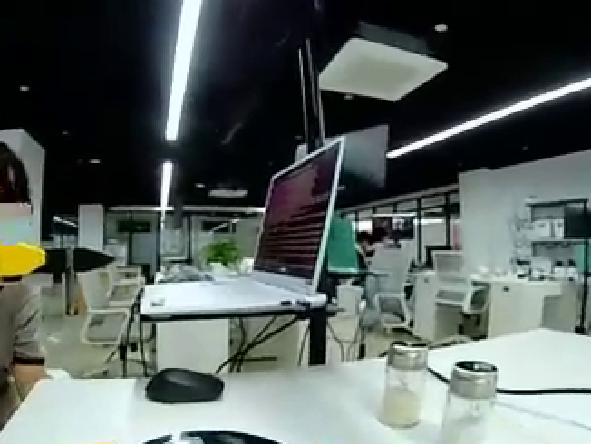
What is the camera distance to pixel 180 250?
4.666 meters

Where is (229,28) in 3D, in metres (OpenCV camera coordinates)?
(-0.130, -0.455, 0.800)

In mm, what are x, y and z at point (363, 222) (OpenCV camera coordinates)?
(993, -16, 5538)

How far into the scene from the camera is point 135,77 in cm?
322.0

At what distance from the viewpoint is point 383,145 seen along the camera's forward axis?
1863 mm

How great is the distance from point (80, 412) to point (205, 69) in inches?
135.25

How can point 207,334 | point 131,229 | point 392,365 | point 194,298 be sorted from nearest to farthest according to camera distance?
point 392,365, point 194,298, point 207,334, point 131,229

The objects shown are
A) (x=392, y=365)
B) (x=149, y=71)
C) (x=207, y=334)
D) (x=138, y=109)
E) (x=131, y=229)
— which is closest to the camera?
(x=392, y=365)

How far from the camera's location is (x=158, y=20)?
246.2 cm

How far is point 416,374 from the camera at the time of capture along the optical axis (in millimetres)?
366

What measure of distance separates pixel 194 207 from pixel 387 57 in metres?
3.187

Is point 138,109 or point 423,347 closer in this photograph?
point 423,347

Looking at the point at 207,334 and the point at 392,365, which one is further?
the point at 207,334

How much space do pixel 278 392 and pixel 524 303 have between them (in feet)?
10.111

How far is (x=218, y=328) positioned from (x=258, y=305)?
1518 mm

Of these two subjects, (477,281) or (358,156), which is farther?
(477,281)

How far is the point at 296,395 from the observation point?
18.26 inches

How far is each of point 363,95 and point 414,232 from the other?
2472 millimetres

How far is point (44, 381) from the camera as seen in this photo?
0.423 metres

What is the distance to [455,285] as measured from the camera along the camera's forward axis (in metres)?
3.499

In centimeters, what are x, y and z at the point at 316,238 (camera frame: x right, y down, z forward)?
(3.1, 2.4, 57.4)

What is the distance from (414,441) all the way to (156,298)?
0.432 metres

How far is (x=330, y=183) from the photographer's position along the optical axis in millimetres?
575
